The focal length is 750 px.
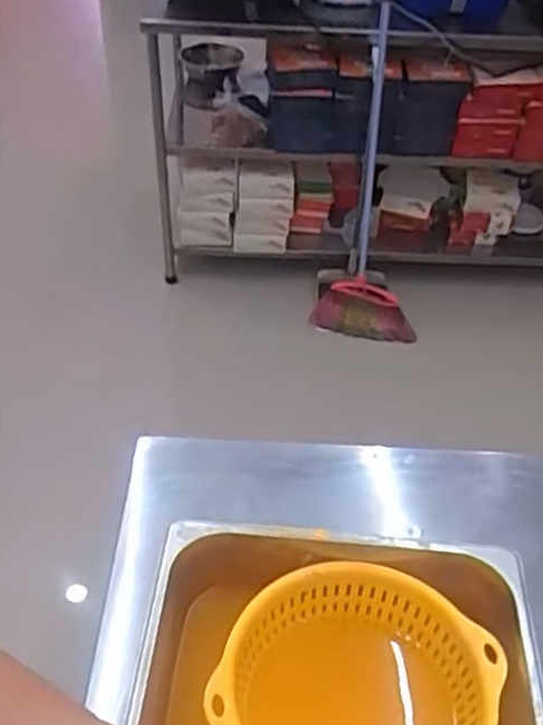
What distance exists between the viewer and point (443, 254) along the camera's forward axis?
2.72 meters

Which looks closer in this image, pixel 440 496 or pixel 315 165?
pixel 440 496

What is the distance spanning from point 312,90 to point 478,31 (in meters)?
0.49

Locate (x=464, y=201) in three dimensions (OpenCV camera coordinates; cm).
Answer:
(65.1, -53.7, 257.2)

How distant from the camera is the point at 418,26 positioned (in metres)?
2.22

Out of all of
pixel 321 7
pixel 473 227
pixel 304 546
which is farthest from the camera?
pixel 473 227

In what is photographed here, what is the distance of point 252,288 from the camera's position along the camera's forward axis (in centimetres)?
264.9

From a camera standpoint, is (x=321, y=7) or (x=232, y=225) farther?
(x=232, y=225)

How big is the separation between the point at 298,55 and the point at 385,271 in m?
0.76

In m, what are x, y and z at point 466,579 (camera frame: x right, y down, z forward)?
(0.183, 0.203, 0.690)

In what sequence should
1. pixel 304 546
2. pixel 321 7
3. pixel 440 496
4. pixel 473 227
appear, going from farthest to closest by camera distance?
1. pixel 473 227
2. pixel 321 7
3. pixel 440 496
4. pixel 304 546

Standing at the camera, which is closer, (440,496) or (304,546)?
(304,546)

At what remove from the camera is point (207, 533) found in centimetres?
68.4

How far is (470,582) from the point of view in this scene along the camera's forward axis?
0.69m

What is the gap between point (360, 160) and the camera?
2.41 metres

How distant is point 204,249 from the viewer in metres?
2.66

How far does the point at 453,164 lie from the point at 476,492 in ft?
5.70

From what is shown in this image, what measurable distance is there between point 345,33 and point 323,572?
1902mm

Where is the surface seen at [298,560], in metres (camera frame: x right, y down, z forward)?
(0.025, 0.187, 0.699)

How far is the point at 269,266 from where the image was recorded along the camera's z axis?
2.65 metres

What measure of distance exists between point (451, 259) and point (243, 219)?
828 mm

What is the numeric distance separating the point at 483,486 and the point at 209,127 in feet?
6.53

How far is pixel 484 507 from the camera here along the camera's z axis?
90.5cm
